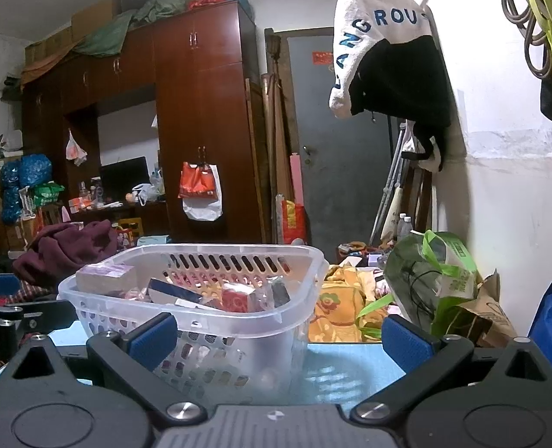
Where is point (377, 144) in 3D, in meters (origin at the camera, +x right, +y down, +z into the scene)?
(0.842, -0.676, 2.553)

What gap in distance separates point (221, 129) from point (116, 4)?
6.135 feet

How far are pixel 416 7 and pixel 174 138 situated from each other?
202.1cm

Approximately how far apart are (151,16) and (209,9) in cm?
54.5

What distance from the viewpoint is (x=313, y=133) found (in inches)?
102.53

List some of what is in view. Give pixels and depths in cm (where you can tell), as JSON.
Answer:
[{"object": "green plastic bag", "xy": [436, 280]}, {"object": "light blue table", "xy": [345, 370], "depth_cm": 33.6}]

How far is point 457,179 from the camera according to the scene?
1.114m

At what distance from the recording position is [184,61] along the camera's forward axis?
2.321 m

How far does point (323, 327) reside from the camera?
2.766 feet

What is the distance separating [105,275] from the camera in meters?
0.328

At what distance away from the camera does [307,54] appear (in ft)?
8.086

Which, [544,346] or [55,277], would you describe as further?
[55,277]

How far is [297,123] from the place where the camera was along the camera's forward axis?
2.605 meters

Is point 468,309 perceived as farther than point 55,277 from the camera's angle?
No

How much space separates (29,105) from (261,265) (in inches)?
151.88

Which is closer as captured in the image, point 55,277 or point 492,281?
point 492,281

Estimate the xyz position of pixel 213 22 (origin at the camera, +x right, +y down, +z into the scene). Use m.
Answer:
(-0.507, -1.636, 2.210)

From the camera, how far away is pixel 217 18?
7.211ft
